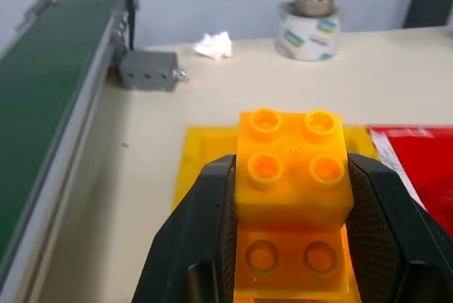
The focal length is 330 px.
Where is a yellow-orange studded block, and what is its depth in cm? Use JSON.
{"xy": [293, 187], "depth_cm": 8.6}
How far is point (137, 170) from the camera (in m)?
0.29
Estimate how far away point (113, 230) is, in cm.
24.1
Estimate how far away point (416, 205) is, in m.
0.07
